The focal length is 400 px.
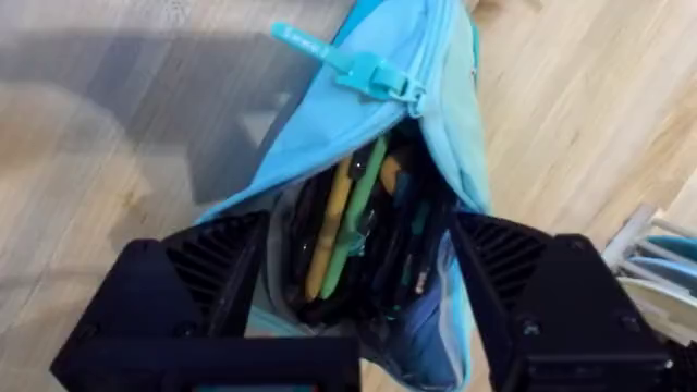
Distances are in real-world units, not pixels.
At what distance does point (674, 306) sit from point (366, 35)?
344mm

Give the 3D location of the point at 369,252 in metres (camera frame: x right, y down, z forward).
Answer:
(0.010, 0.040, 0.255)

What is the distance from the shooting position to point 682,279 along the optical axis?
33.3 cm

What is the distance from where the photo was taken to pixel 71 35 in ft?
0.61

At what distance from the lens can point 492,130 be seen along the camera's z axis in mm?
293

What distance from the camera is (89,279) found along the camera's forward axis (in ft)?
0.74

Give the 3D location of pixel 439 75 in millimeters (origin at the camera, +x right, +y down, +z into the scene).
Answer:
(43, -58, 201)

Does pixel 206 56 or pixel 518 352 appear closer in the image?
pixel 518 352

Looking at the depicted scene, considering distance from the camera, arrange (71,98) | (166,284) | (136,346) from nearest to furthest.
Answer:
(136,346) < (166,284) < (71,98)

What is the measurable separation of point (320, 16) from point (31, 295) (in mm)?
221

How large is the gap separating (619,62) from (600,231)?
0.513 ft

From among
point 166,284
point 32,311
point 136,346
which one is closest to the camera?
point 136,346

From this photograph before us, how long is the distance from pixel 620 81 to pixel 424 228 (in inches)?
9.16

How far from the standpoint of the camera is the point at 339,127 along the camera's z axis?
203mm

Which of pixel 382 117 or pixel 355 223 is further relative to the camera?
pixel 355 223

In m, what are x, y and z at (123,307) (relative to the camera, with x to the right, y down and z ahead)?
(-0.063, 0.032, 0.110)

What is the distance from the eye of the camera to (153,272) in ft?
0.41

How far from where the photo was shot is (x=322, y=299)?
0.26 meters

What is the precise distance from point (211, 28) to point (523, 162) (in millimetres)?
242

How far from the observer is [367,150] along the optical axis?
0.22 meters

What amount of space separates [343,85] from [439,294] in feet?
0.40

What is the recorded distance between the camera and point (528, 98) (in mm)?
295

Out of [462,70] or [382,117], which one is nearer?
[382,117]
